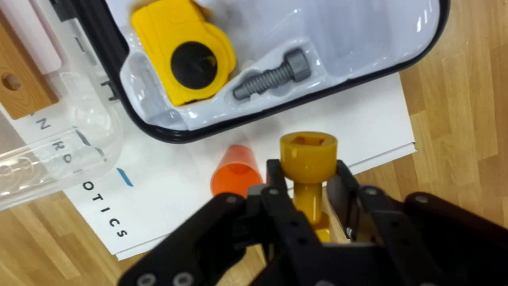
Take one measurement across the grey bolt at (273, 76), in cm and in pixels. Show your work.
Actual span ≈ 5.4 cm
Opposite edges: (233, 96), (307, 60)
Apparent span = √((307 - 233)² + (96 - 60)²) = 82 px
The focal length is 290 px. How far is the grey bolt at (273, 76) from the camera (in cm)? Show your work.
Depth = focal length × actual span / apparent span = 290 × 5.4 / 82 = 19.1 cm
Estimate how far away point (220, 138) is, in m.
0.265
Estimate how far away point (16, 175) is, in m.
0.263
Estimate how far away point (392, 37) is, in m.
0.180
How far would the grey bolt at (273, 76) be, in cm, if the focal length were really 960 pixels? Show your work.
Depth = focal length × actual span / apparent span = 960 × 5.4 / 82 = 63.2 cm
